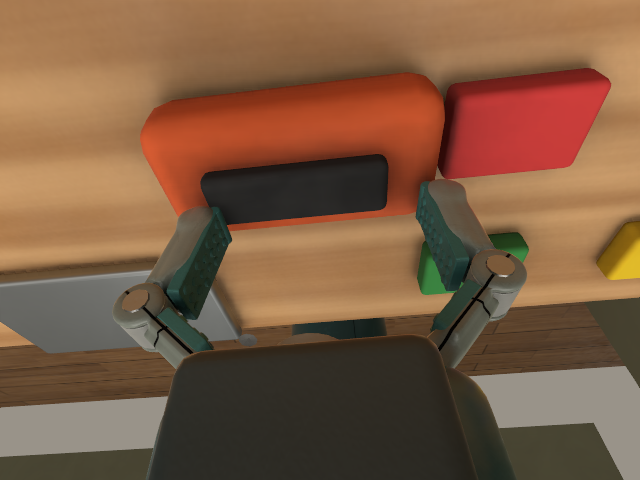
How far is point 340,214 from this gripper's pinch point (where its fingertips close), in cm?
1.3

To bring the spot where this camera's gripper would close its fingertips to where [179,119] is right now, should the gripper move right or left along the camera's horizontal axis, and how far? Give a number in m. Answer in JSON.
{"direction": "left", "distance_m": 0.042}

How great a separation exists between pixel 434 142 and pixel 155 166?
0.090 m

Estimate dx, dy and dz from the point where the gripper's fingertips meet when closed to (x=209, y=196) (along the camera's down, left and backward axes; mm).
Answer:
(-3, 34, 9)

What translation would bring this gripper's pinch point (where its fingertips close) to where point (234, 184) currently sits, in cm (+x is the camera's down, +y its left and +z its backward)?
(-0.6, 2.5, 1.2)

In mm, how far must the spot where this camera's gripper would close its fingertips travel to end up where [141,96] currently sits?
73

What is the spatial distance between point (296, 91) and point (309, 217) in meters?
0.044

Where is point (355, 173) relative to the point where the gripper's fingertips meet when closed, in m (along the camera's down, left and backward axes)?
(-0.009, -0.012, 0.014)

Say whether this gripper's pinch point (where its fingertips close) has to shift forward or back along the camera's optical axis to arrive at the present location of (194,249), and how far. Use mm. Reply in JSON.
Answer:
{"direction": "back", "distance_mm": 19}

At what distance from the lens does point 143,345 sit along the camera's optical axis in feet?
0.304

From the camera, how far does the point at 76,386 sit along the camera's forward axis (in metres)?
2.242

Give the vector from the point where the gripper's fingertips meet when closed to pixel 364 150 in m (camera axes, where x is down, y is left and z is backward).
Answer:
(-0.017, -0.016, 0.011)

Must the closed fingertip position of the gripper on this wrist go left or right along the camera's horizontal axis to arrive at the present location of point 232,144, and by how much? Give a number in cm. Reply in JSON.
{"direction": "left", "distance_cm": 2.5}

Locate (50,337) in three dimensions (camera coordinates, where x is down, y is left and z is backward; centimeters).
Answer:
(6.4, 17.6, -22.5)

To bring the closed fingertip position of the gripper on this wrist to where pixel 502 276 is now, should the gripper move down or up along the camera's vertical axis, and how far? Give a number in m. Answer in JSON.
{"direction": "down", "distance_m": 0.020}

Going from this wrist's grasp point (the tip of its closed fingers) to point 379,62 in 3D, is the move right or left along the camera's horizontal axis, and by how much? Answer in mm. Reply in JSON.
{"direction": "right", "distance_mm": 22}

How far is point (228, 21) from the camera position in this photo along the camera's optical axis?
0.106 meters

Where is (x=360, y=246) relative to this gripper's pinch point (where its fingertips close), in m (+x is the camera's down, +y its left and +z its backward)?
(0.015, -0.023, -0.063)

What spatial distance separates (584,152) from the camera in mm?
144

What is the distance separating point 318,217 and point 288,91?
0.044 metres
